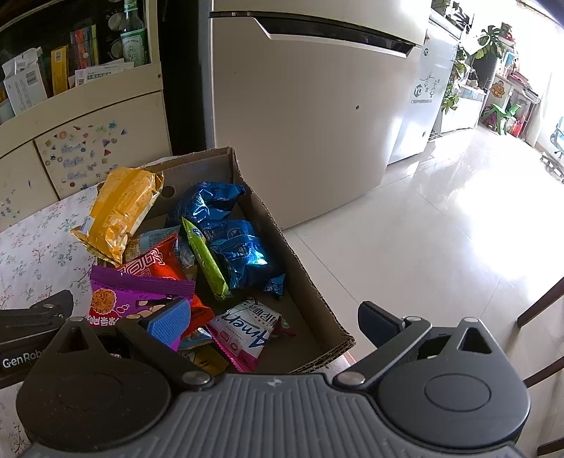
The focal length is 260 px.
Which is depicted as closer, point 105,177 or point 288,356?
point 288,356

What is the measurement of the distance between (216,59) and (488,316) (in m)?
0.906

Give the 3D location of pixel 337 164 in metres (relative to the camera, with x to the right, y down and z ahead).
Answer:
(0.159, -0.197, 0.649)

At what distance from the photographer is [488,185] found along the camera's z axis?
1101mm

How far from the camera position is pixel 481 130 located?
2007 mm

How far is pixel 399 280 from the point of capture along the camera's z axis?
0.639 m

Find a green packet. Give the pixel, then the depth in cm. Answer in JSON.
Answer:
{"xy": [206, 260], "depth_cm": 20.1}

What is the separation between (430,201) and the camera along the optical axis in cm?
90.7

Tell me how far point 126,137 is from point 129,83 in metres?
0.106

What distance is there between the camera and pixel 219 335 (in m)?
0.196

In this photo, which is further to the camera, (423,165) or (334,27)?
(423,165)

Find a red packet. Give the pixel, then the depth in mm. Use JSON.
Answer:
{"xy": [154, 264], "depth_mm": 191}

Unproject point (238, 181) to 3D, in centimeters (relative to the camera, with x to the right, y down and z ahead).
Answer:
(-4.8, -7.6, 33.0)

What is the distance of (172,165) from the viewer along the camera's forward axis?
303mm

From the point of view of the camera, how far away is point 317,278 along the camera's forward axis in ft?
2.083

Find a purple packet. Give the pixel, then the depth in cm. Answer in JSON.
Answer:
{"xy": [137, 295], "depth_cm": 15.6}

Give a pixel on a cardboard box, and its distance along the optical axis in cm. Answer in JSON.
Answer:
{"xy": [307, 283], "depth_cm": 21.8}

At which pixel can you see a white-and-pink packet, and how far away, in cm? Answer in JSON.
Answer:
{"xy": [246, 327], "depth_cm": 19.6}

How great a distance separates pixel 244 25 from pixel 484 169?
1.693 metres

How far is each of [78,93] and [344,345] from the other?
513mm

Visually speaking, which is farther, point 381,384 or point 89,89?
point 89,89

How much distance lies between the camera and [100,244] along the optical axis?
201mm
